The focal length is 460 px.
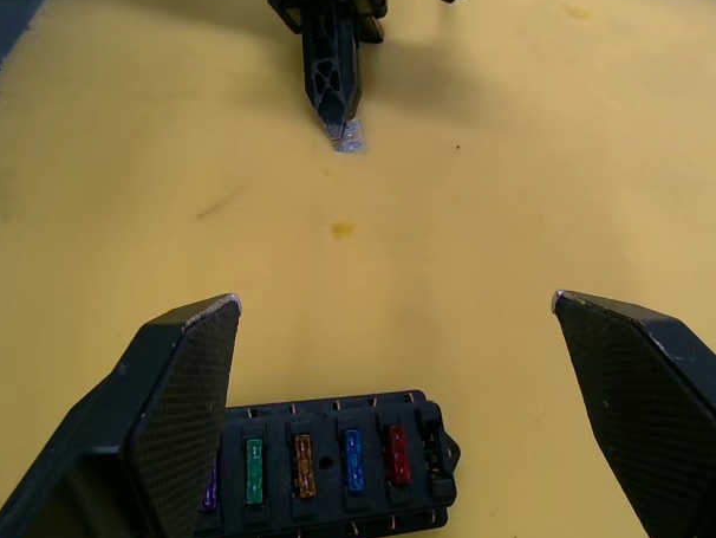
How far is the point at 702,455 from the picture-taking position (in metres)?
0.061

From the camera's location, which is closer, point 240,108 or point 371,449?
point 371,449

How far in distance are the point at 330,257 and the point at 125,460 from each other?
0.539 feet

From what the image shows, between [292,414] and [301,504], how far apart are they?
0.029 m

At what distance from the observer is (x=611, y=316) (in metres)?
0.081

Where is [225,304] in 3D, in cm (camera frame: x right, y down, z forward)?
(-2.7, 0.7, 9.4)

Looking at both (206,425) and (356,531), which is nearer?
(206,425)

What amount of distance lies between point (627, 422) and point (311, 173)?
0.189m

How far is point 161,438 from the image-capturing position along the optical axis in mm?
63

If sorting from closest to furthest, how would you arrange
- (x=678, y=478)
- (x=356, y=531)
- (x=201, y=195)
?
(x=678, y=478) < (x=356, y=531) < (x=201, y=195)

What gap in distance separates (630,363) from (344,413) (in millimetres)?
105

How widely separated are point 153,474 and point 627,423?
75mm

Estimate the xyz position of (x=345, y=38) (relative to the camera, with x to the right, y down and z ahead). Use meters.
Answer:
(-0.007, -0.127, 0.252)

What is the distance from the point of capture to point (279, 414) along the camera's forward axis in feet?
0.540

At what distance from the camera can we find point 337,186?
0.236 metres

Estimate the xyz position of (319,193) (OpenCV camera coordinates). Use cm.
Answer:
(-1.9, -3.8, 23.2)

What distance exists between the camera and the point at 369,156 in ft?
0.818

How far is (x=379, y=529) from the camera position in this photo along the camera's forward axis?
0.160 metres

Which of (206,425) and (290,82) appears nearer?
(206,425)

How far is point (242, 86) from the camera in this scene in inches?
9.94

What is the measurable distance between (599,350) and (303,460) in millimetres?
99

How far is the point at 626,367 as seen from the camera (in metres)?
0.077

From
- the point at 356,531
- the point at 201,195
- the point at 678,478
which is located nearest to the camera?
the point at 678,478
